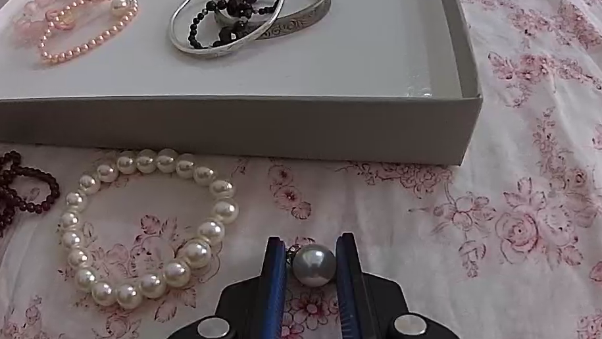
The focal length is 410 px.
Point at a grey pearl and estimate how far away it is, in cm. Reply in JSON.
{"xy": [313, 266], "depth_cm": 11.8}
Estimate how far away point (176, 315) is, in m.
0.12
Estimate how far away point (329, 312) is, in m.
0.12
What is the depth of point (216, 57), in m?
0.20
